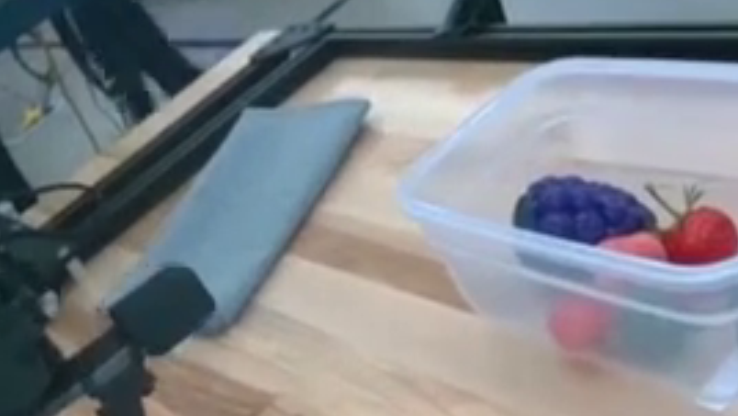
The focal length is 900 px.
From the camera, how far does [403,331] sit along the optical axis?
1.576 ft

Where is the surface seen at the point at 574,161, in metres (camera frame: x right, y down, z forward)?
(0.106, -0.023, 0.501)

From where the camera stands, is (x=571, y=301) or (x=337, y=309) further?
(x=337, y=309)

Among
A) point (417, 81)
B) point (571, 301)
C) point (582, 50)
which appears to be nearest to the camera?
point (571, 301)

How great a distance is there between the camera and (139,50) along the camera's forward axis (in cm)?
154.7

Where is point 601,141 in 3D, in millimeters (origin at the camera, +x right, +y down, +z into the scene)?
(115, -31, 480)

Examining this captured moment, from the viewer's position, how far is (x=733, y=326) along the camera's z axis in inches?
12.93

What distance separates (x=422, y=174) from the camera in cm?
43.1

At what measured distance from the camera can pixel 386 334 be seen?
0.48 meters

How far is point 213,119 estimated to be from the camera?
0.78m

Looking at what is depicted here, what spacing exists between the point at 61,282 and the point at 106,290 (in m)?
0.06

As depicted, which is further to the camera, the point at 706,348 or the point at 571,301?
the point at 571,301

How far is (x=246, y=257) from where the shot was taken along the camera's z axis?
580mm

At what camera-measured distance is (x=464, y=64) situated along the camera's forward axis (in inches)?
28.31

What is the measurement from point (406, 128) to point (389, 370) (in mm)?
254

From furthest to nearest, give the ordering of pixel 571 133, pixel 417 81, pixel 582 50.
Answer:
pixel 417 81 > pixel 582 50 > pixel 571 133

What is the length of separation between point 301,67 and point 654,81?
17.06 inches

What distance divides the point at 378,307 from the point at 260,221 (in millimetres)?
137

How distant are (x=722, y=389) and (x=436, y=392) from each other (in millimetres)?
125

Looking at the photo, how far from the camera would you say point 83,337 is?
0.60m

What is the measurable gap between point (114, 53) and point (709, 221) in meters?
1.30

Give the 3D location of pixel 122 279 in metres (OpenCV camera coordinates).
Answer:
(-0.174, 0.050, 0.620)

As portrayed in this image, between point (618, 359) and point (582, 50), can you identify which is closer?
point (618, 359)
